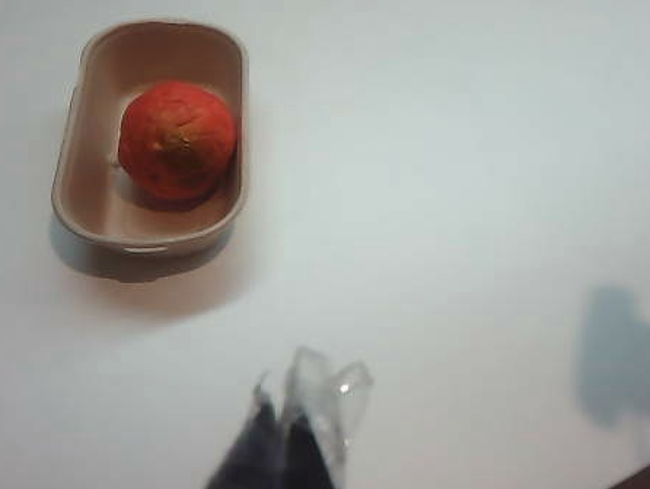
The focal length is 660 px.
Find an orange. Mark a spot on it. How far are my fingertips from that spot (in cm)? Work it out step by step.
Where the fingertips would meet: pixel (278, 431), depth ~ 9.5 cm
Orange: pixel (177, 139), depth ~ 39.8 cm
Forward = object depth - fingertip depth = 39.8 - 9.5 = 30.3 cm
Right of the fingertips ~ -9.1 cm
Down from the fingertips ~ -5.4 cm
Straight-line distance = sqrt(forward**2 + right**2 + down**2) = sqrt(30.3**2 + (-9.1)**2 + (-5.4)**2) = 32.1 cm
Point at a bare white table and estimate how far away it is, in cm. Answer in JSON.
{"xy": [521, 105], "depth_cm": 53.7}
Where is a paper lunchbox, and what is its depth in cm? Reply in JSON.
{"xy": [85, 156], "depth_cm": 42.8}
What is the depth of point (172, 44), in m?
0.489
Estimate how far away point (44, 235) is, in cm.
42.4
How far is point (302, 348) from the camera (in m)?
0.398
